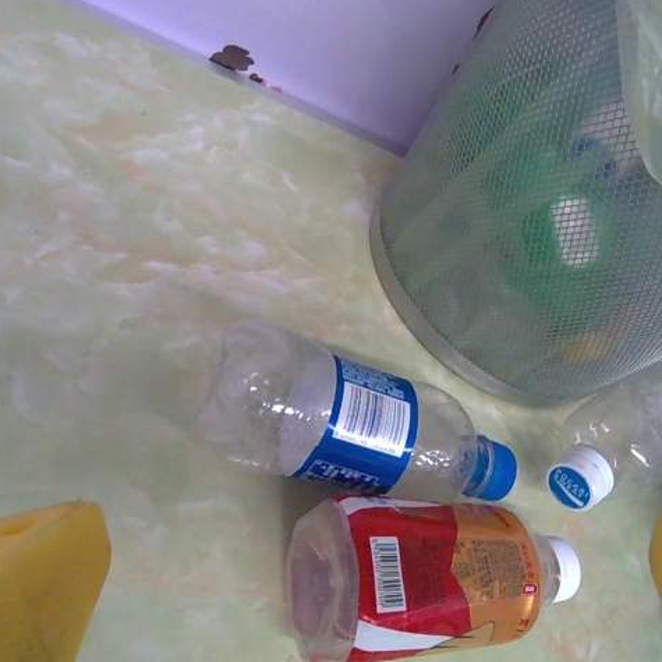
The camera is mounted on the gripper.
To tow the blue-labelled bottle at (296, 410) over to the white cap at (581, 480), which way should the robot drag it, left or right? right
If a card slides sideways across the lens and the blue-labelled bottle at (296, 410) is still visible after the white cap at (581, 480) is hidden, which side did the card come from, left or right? right
